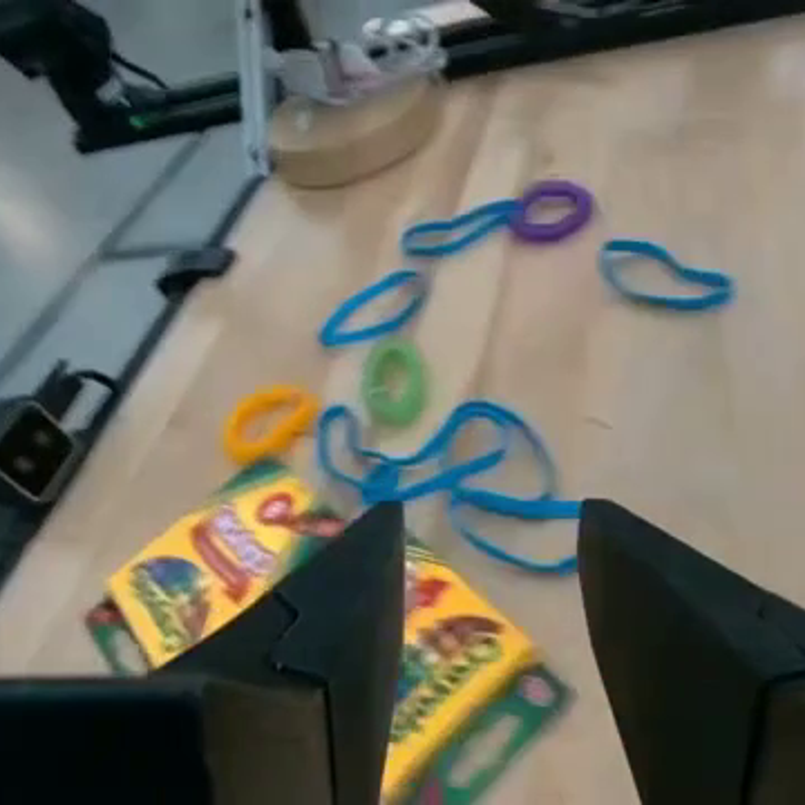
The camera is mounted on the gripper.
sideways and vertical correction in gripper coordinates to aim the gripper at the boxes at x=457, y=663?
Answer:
Move 0.3 centimeters to the right and 12.2 centimeters down.
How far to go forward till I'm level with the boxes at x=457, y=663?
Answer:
Estimated 11.5 centimeters.
